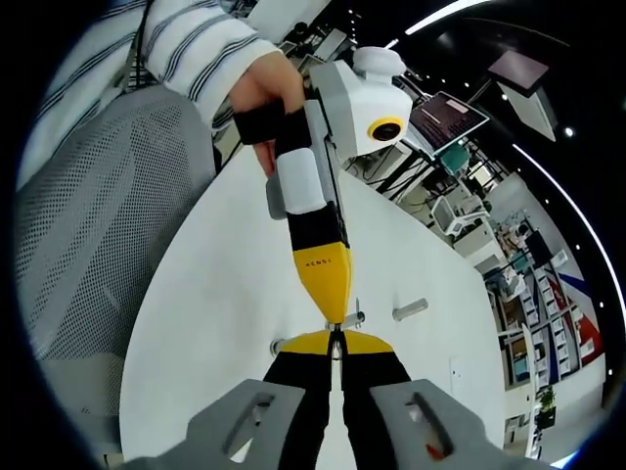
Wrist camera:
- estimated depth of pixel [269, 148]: 16 cm
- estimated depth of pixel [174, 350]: 14 cm
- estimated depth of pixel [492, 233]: 266 cm
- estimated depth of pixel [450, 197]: 343 cm
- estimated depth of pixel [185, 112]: 18 cm
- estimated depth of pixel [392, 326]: 33 cm
